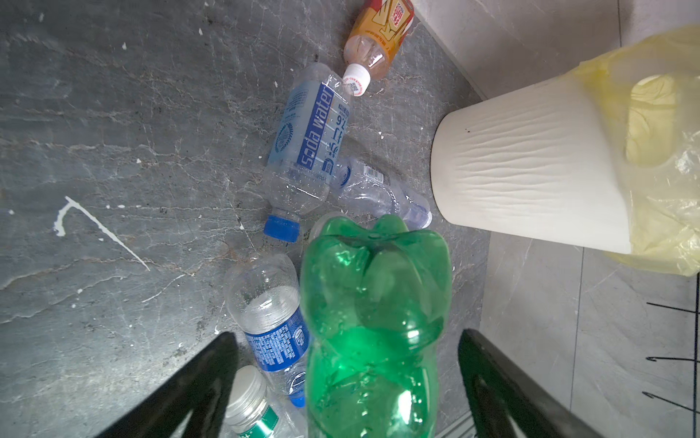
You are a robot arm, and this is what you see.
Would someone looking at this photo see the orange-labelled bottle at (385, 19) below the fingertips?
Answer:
no
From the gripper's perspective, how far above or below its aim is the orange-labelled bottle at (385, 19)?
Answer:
14.2 centimetres up
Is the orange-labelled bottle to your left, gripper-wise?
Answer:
no
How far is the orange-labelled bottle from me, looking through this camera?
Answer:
28.1 centimetres
